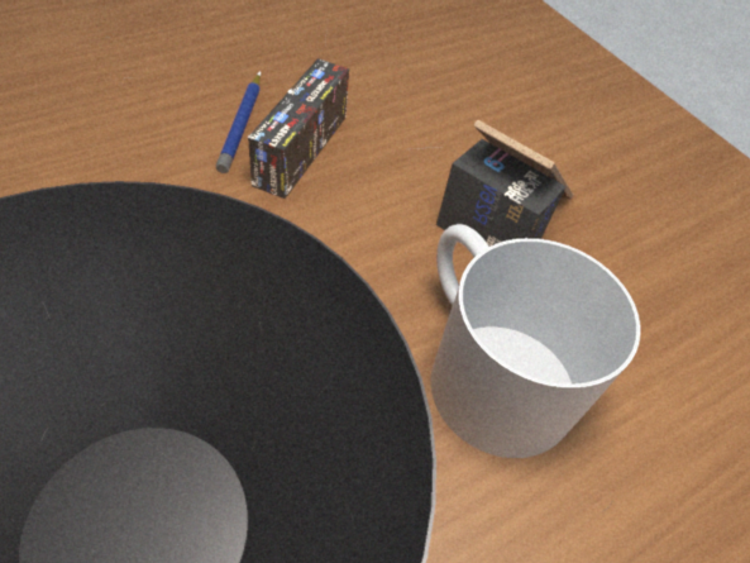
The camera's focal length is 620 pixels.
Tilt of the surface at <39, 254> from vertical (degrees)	27 degrees
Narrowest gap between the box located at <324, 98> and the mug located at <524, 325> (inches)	4.9 inches
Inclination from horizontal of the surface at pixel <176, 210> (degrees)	73 degrees
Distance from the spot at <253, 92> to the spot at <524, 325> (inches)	11.4 inches
